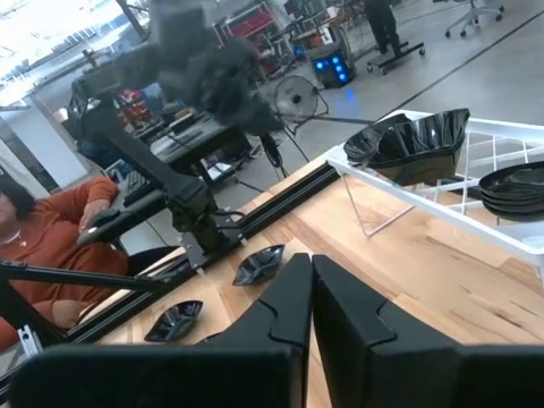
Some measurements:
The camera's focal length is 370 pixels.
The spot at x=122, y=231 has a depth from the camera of 3.8 feet.
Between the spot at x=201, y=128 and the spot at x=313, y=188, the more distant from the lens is the spot at x=201, y=128.
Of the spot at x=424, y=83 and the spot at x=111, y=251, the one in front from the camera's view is the spot at x=111, y=251.
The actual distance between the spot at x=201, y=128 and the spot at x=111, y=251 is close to 1.6 feet.
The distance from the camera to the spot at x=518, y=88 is 7.8 feet.
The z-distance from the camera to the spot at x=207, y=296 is 2.1 feet.
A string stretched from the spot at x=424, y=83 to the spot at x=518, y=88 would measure 3.0 feet.
